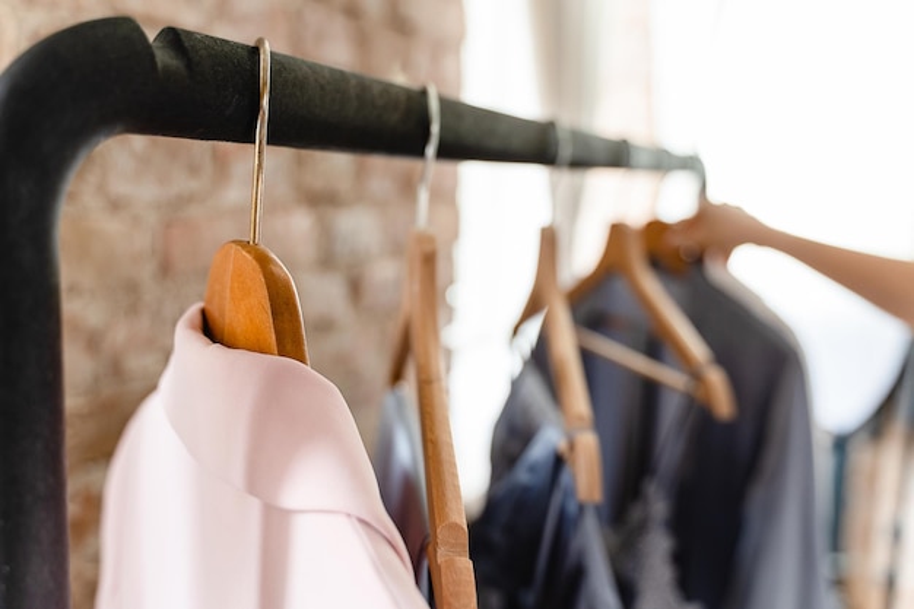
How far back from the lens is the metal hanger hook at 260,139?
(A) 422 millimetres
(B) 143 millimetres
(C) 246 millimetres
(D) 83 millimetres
A
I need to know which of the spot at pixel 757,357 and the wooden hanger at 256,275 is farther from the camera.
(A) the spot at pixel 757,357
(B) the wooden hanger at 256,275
A
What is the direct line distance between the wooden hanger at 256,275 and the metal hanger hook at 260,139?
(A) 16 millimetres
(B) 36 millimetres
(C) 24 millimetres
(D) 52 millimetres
D
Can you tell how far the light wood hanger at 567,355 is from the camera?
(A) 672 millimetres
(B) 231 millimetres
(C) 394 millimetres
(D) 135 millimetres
A
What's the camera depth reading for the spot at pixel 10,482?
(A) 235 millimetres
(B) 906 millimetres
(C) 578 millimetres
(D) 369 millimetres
D
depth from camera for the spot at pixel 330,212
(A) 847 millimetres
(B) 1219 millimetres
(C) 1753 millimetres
A
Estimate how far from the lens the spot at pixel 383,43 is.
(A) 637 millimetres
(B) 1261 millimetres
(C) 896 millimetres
C
